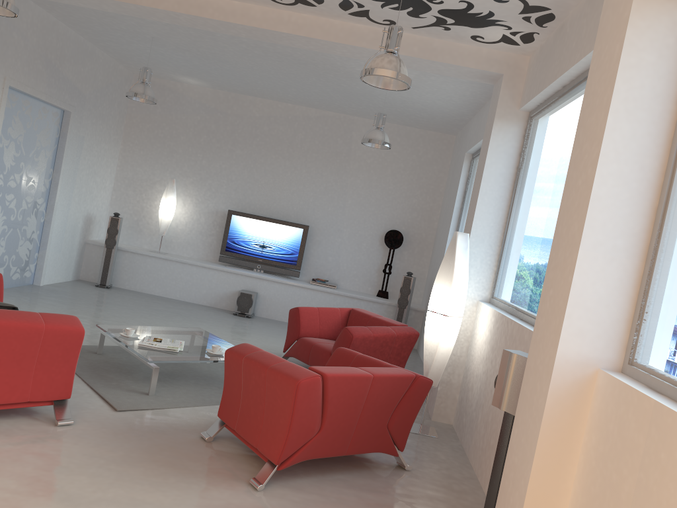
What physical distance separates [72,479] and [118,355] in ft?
8.31

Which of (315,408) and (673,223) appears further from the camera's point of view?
(315,408)

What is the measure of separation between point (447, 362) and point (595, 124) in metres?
3.19

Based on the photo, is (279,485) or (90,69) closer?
(279,485)

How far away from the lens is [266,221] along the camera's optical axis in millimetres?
9625

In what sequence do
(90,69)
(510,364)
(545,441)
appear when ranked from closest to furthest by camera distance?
1. (545,441)
2. (510,364)
3. (90,69)

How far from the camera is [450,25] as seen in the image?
16.5 ft

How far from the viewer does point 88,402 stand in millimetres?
4274

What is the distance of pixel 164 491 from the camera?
320cm

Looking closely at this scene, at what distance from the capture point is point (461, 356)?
5.51 m

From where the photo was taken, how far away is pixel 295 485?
3594 millimetres

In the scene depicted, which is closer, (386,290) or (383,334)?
(383,334)

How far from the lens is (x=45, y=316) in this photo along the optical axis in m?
3.73

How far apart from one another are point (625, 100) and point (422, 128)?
281 inches

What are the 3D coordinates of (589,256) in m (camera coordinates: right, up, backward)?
(1.15, -0.01, -2.68)

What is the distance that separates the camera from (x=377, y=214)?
9.78 metres

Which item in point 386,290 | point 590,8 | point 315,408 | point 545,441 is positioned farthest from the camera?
point 386,290

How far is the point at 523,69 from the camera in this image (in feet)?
17.7

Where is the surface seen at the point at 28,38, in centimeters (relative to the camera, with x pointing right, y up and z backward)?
(-365, 254, -690)

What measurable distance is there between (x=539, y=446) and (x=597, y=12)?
2721 millimetres

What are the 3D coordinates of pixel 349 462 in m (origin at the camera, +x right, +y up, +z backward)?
(0.08, -1.47, -4.14)

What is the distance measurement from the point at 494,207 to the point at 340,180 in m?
4.64

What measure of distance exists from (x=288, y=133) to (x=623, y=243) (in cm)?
771
